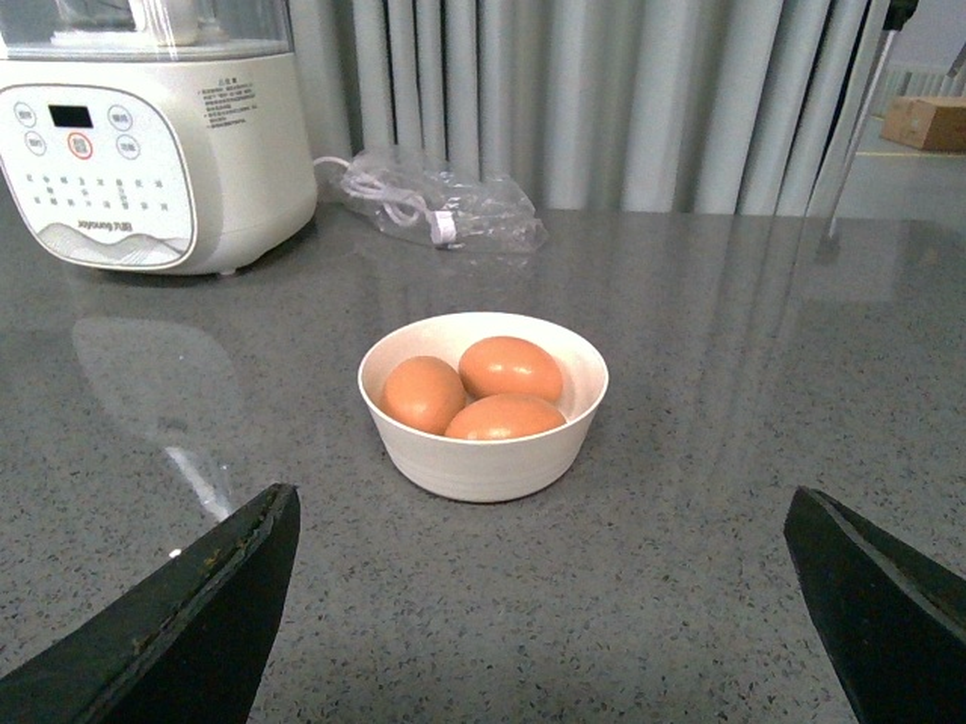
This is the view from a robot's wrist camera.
forward gap from the gripper tips along the gripper's axis to the white kitchen appliance seen at (156,154) ... 0.368 meters
the white bowl seen at (477,471) forward separation from the fingertips along the gripper's axis ... 0.125 meters
the white bowl seen at (477,471) sideways correction ... left 0.011 meters
the white kitchen appliance seen at (156,154) offset left or right of the fingertips ... left 0.243 meters
